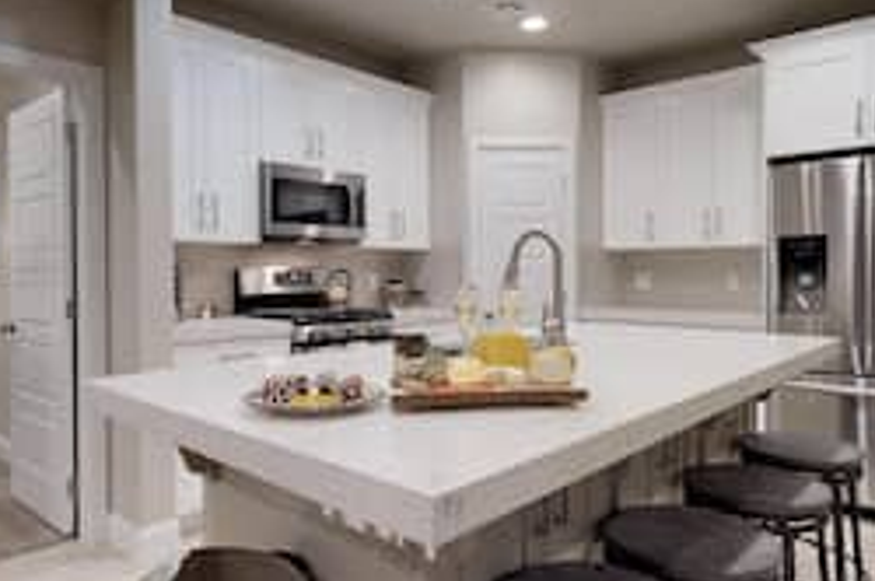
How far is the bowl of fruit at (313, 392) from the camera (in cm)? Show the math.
Endpoints: (246, 395), (382, 395)
True size ≈ 26.1 cm
Size in pixels = 382 − 246 = 136 px
Focal length ≈ 740 px
Distance from the camera = focal length × true size / size in pixels = 740 × 26.1 / 136 = 142.0 cm
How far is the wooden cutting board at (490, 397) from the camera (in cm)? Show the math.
Endpoints: (390, 401), (589, 393)
True size ≈ 38.5 cm
Size in pixels = √((589 − 390)² + (401 − 393)²) = 199 px
Distance from the camera = focal length × true size / size in pixels = 740 × 38.5 / 199 = 143.2 cm
